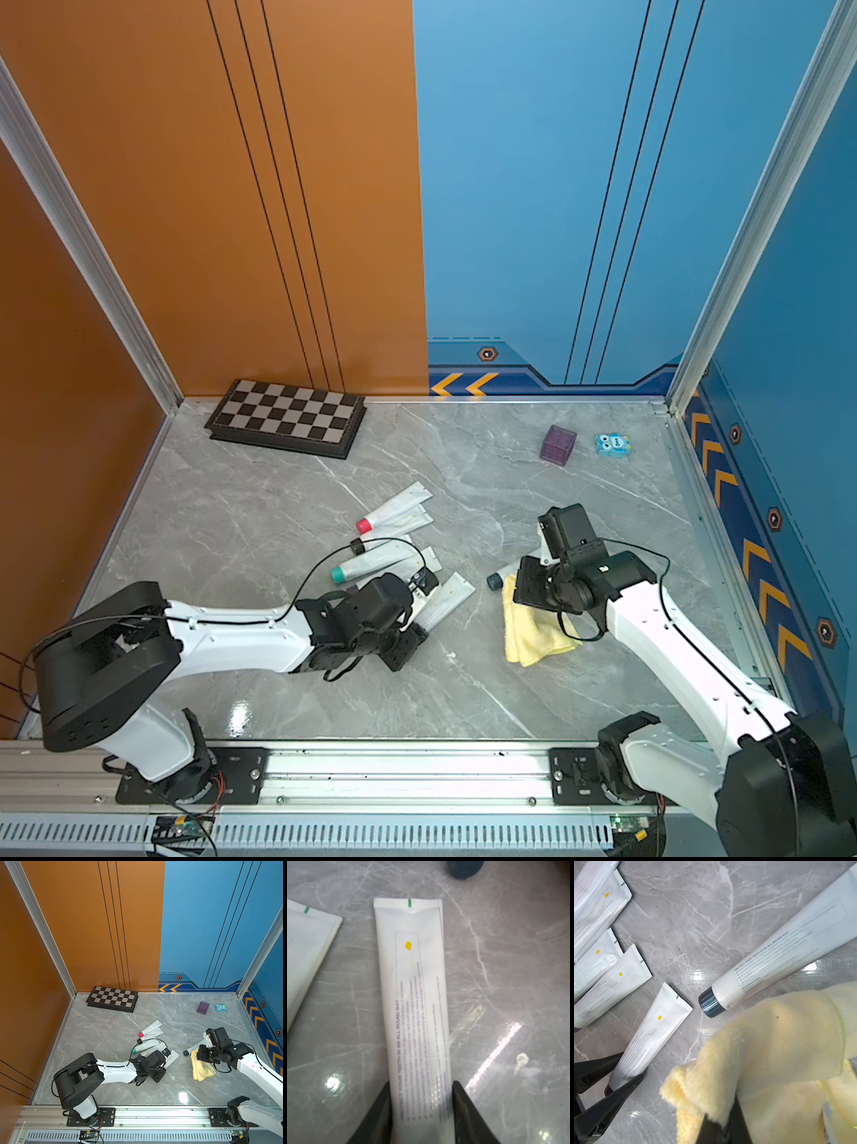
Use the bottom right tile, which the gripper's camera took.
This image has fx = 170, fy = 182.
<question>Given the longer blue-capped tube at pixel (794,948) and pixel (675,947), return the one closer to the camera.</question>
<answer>the longer blue-capped tube at pixel (794,948)</answer>
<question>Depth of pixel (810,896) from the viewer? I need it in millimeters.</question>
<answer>Looks like 145 millimeters.</answer>
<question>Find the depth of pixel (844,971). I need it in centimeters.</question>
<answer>I'd say 13.8 centimeters.</answer>
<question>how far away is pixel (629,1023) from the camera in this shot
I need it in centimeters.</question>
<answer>That's 25.3 centimeters.</answer>
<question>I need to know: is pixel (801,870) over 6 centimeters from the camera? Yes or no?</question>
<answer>yes</answer>
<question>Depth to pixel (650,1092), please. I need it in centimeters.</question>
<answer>24.7 centimeters or so.</answer>
